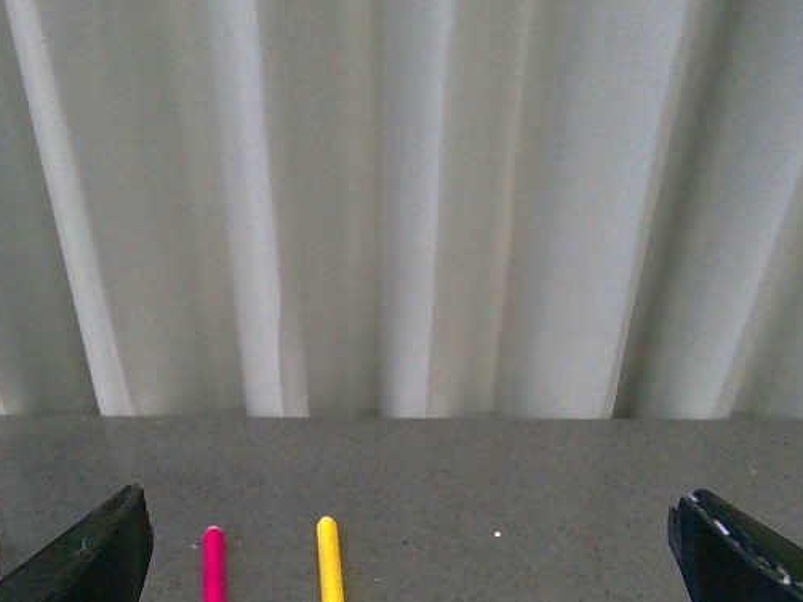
Q1. Does the end effector need a leftward or rightward shift to align with the pink pen located at (215, 588)? Answer in a sentence.
A1. With the gripper as reference, the pink pen located at (215, 588) sits to the left.

Q2. How far forward until the jaws are level with the pink pen located at (215, 588)? Answer in a sentence.
A2. The fingertips would draw even with the pink pen located at (215, 588) after a forward move of 23.2 cm.

